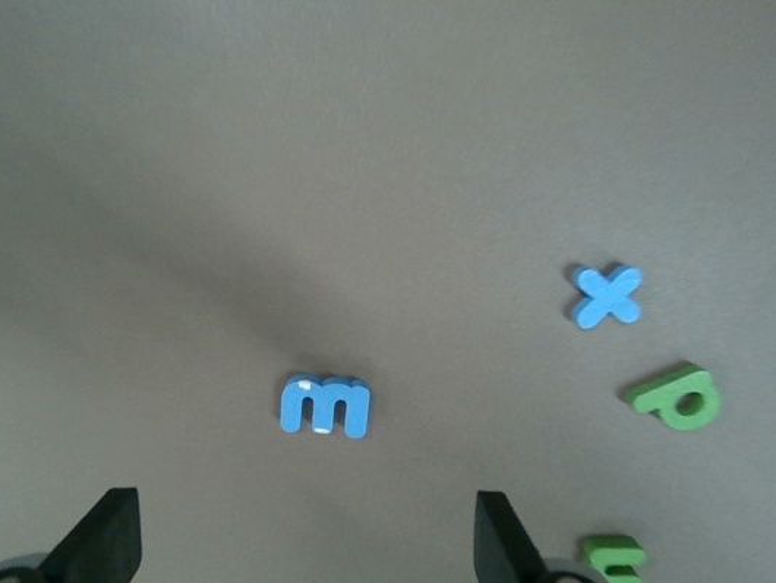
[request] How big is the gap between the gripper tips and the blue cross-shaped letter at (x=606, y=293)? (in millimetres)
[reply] Roughly 144 mm
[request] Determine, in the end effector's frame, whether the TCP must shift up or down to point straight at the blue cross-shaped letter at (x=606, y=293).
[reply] Up
